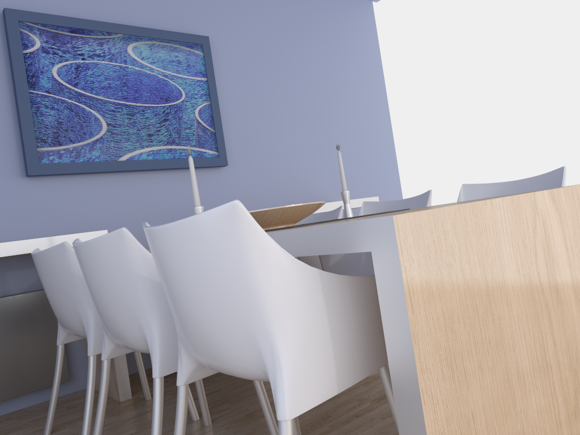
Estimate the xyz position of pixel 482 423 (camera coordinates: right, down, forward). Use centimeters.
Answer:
(41, 44, 108)

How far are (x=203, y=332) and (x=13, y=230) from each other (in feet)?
6.65

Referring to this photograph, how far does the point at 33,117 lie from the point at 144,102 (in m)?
0.65

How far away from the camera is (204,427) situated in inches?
76.7

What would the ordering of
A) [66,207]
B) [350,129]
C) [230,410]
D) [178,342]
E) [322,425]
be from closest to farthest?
[178,342] < [322,425] < [230,410] < [66,207] < [350,129]

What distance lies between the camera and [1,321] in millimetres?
2497

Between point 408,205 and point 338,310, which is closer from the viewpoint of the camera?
point 338,310

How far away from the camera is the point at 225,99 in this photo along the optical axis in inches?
141

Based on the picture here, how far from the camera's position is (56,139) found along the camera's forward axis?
2.76 m

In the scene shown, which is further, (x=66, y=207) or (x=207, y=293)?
(x=66, y=207)

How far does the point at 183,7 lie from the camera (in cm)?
344

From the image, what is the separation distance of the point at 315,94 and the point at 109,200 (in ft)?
6.43

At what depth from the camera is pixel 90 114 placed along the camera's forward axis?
2895 mm

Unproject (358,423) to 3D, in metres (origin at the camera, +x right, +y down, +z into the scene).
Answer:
(0.24, 0.73, 1.77)

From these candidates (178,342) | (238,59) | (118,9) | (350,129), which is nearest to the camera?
(178,342)

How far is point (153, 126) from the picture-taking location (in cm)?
313

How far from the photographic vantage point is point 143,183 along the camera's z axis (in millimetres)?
3125

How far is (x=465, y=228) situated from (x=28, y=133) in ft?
7.91

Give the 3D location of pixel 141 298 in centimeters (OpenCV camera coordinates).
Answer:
(-42, 23, 142)

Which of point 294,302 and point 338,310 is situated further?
point 338,310

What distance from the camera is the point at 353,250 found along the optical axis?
3.47 ft

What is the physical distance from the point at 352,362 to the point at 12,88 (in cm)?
252

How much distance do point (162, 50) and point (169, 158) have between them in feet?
2.30
